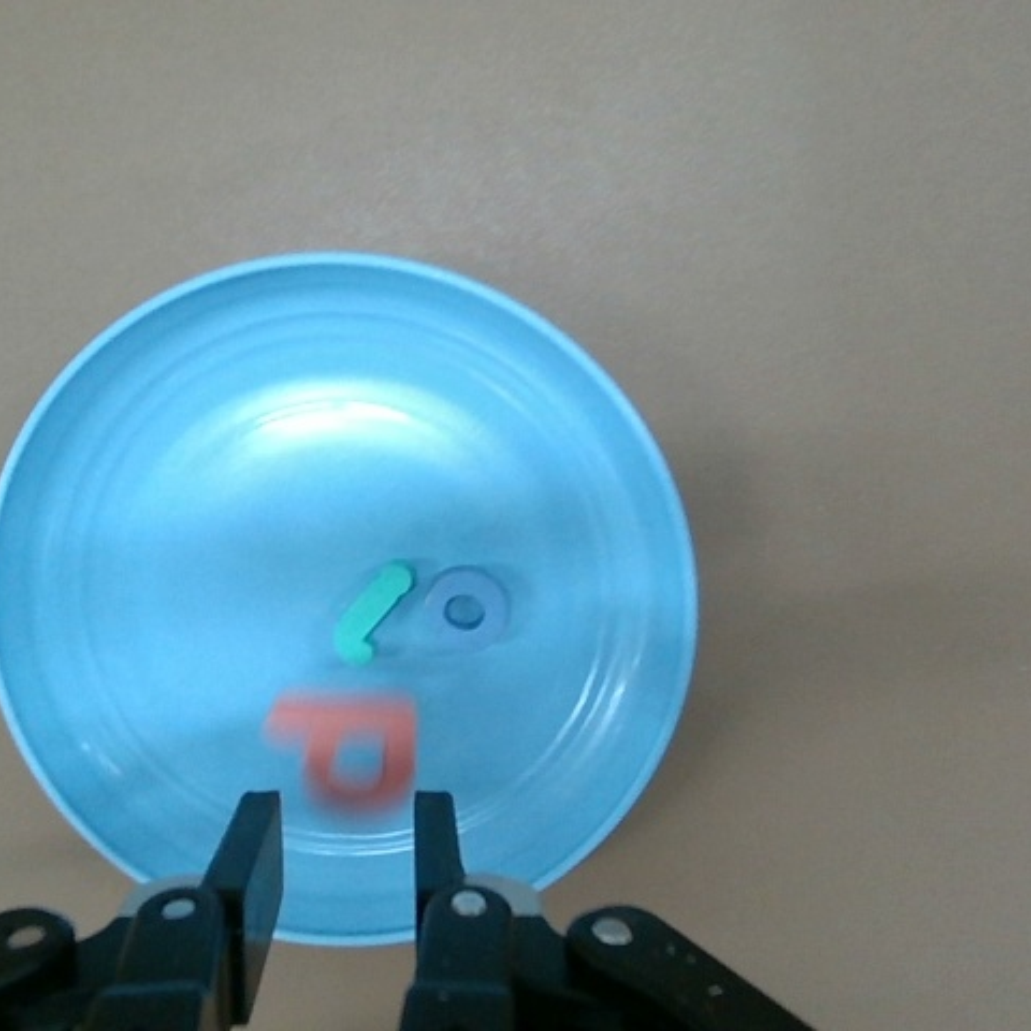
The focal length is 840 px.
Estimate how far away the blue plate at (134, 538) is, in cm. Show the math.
Actual size ≈ 19.6 cm
Opposite edges: (9, 460), (673, 731)
Size in pixels = √((673 - 9)² + (731 - 460)²) = 717 px
Depth = focal length × actual size / size in pixels = 840 × 19.6 / 717 = 23.0 cm
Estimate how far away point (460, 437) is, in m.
0.236
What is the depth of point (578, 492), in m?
0.233
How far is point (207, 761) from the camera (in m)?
0.255
